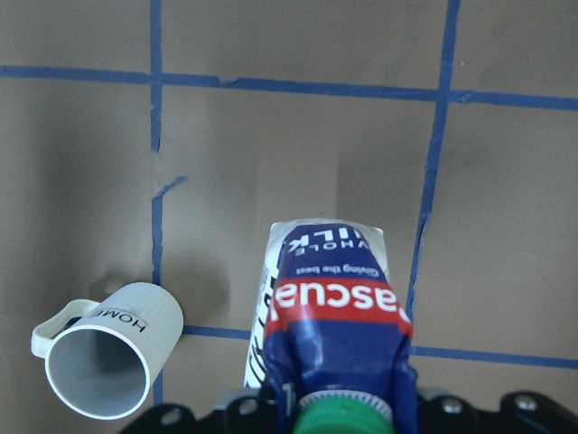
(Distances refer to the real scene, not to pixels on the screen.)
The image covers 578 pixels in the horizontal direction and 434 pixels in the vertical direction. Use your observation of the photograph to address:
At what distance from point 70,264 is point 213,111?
0.208 metres

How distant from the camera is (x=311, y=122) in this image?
0.366 metres

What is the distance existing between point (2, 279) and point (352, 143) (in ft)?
1.219

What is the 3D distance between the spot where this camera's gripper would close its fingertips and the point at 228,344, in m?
0.282

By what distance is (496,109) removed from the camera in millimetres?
355

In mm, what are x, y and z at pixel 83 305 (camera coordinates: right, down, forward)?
(-200, 85, 404)

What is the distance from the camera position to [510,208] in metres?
0.374

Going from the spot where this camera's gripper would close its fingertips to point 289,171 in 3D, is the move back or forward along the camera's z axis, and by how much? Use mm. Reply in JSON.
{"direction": "forward", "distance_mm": 218}

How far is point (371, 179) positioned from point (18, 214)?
33.7 cm

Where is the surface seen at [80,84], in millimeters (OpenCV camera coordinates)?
(-186, -117, 370)

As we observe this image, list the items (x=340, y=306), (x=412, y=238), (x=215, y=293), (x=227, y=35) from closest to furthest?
(x=340, y=306) → (x=227, y=35) → (x=412, y=238) → (x=215, y=293)

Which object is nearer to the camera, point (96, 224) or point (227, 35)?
point (227, 35)

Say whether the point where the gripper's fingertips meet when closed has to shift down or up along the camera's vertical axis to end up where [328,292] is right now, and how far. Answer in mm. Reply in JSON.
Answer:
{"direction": "up", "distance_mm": 33}

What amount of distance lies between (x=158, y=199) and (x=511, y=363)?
0.375 m

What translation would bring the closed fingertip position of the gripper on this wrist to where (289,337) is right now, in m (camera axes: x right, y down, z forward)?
(-0.012, -0.020, -0.028)

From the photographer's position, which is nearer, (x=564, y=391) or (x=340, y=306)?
(x=340, y=306)

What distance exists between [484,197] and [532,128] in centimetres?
6.9

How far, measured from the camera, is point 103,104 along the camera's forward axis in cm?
37.3

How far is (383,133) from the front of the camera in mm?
365

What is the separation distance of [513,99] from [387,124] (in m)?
0.105

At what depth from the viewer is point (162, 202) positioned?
39.2 cm

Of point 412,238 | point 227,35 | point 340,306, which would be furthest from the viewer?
point 412,238

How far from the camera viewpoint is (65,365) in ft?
1.140

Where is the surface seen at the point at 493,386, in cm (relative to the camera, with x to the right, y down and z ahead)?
(20.1, 16.8, 41.6)

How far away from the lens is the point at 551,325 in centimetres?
39.8

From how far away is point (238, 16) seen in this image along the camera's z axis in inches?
13.76

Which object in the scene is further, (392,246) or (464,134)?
(392,246)
